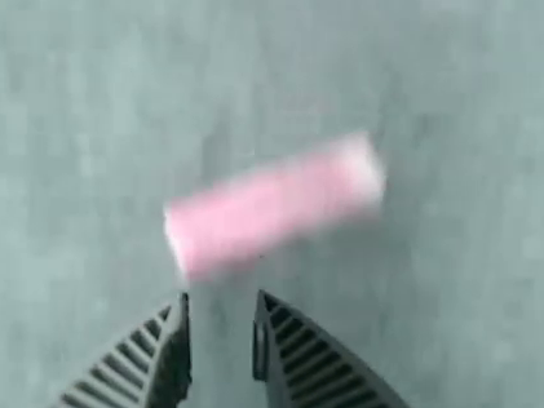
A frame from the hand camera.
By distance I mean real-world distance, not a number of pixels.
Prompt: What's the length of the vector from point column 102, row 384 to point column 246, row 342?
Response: 3.3 inches

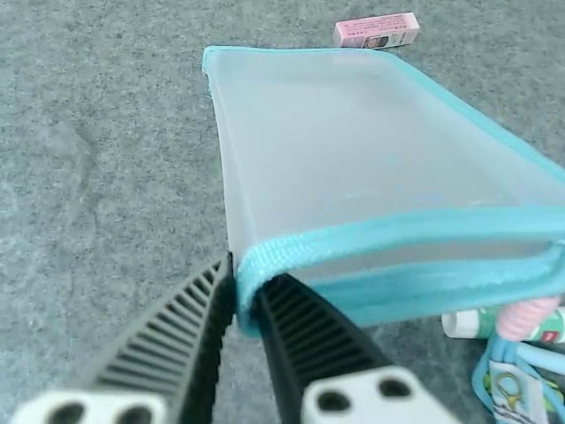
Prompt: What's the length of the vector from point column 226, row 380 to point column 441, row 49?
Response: 9.8 inches

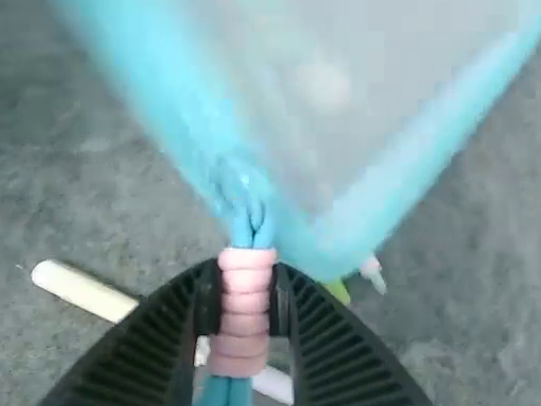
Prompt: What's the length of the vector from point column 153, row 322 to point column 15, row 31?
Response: 6.4 inches

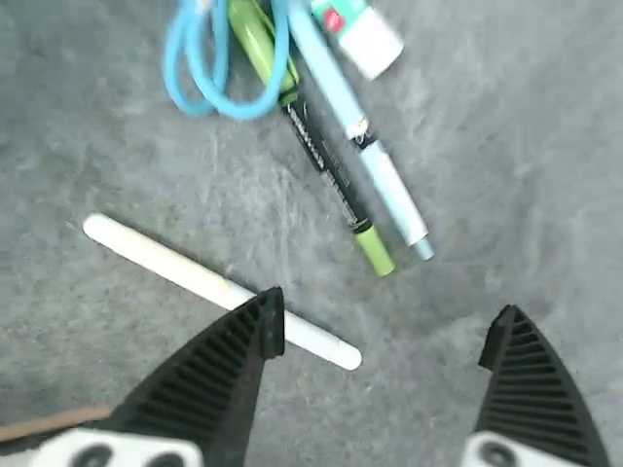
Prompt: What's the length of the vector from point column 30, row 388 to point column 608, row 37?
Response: 12.8 inches

